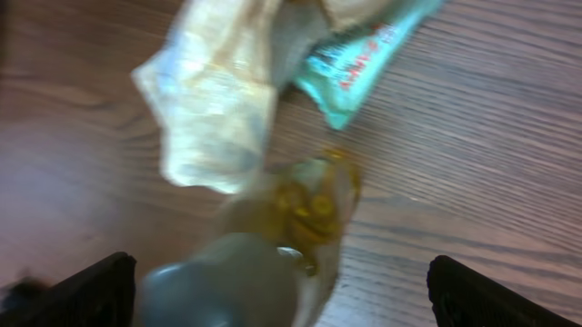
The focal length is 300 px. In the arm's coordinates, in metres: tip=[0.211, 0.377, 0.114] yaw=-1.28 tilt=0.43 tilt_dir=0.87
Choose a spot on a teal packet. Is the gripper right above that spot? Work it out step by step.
Teal packet: pixel (340, 69)
Where the gripper would land: (330, 199)
Gap right in the picture ≈ 0.008 m
Gap up in the picture ≈ 0.084 m
Picture right, in the arm's axes = (cos(yaw), sin(yaw)) = (cos(-1.28), sin(-1.28)) = (0.287, -0.958)
Picture up, in the arm's axes = (-sin(yaw), cos(yaw)) = (0.958, 0.287)
Move = gap right * picture right + gap up * picture up = 0.008 * (0.287, -0.958) + 0.084 * (0.958, 0.287) = (0.083, 0.016) m
Goal = tip + move = (0.211, 0.377) + (0.083, 0.016) = (0.294, 0.393) m
Distance to move = sqrt(0.083^2 + 0.016^2) = 0.085 m
Lined up (within 0.02 m)? 0.085 >= 0.02, so no
